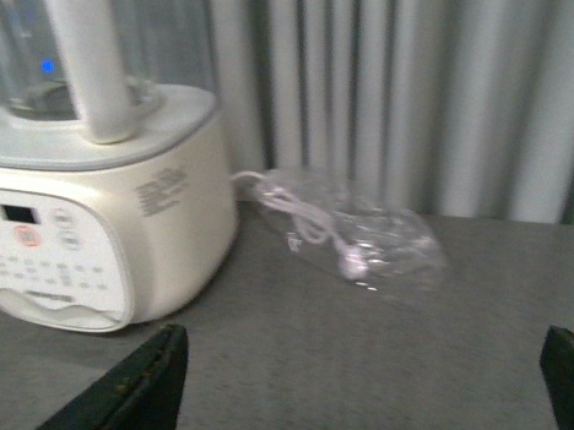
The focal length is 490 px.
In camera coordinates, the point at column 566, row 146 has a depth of 53.0 centimetres.
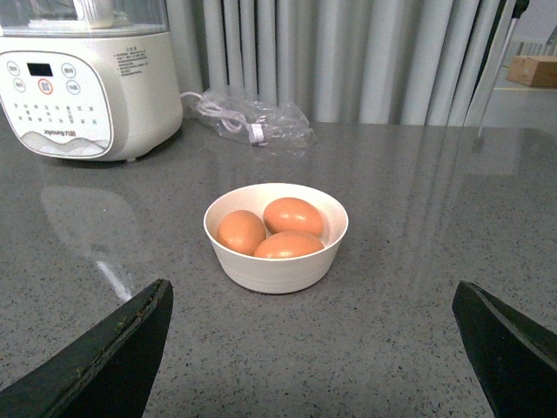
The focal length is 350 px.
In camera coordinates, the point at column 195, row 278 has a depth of 29.2 centimetres.
